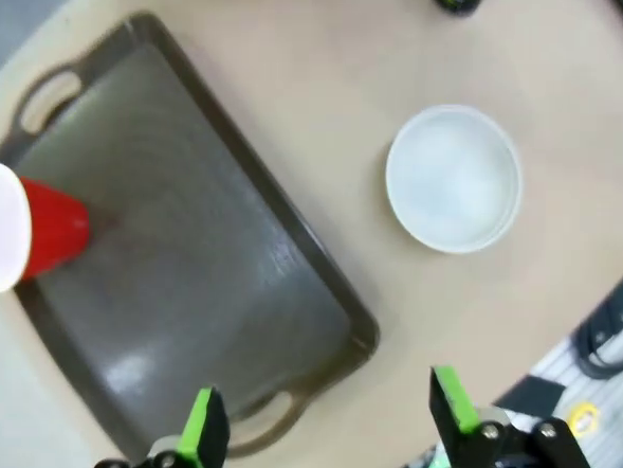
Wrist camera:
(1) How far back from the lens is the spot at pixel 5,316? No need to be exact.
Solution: 30cm
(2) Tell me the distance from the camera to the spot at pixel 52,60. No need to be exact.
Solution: 29cm
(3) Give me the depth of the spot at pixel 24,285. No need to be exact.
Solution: 30cm
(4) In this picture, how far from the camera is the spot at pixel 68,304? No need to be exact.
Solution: 31cm
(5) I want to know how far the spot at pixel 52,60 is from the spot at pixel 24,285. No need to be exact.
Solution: 22cm
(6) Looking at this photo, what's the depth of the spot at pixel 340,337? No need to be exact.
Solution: 32cm
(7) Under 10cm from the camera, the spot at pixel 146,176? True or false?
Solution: False
